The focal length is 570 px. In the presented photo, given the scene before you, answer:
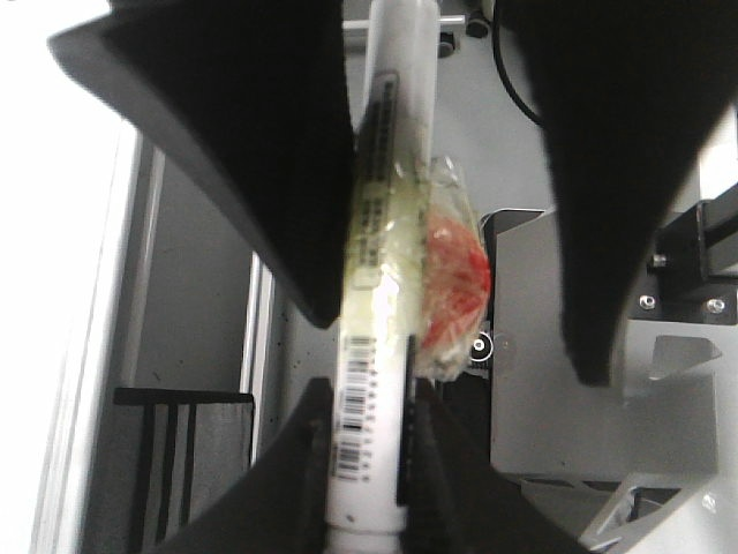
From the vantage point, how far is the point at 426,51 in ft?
0.366

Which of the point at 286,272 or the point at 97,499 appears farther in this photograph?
the point at 97,499

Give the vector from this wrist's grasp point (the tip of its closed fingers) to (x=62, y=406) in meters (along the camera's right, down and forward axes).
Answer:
(-0.150, 0.042, 0.165)

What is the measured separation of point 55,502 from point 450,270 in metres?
0.255

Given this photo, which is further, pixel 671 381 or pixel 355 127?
pixel 671 381

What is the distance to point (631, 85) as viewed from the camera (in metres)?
0.052

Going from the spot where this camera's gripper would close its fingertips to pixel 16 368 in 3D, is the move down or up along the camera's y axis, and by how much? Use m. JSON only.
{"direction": "down", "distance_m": 0.022}

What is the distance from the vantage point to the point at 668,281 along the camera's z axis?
35.1 centimetres

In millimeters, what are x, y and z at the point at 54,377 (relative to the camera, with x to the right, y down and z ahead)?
(-154, 61, 281)

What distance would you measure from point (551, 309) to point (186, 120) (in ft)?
2.513

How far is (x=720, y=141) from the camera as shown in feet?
1.585

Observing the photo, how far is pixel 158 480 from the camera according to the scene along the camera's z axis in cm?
44.1

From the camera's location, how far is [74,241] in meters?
0.297

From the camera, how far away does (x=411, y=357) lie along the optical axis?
100mm

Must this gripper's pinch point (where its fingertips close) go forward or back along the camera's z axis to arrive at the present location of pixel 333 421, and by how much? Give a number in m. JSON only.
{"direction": "back", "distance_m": 0.023}

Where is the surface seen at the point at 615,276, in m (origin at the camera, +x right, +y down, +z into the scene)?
(0.030, 0.003, 0.069)

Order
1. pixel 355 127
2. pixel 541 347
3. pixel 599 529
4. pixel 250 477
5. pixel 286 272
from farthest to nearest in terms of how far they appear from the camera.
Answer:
pixel 541 347, pixel 599 529, pixel 355 127, pixel 286 272, pixel 250 477

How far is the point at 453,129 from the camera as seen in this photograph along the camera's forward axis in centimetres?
123.5

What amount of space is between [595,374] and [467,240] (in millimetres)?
41

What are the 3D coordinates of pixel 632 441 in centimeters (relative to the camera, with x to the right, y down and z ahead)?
(23.8, 17.0, 51.9)

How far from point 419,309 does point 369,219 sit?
0.061 feet

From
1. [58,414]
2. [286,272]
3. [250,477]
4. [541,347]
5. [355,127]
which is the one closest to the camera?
[250,477]

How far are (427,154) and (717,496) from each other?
1.359 feet

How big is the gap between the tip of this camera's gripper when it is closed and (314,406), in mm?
23

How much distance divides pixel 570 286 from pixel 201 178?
0.189 feet

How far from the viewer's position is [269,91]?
0.093 metres

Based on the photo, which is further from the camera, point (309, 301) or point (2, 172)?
point (2, 172)
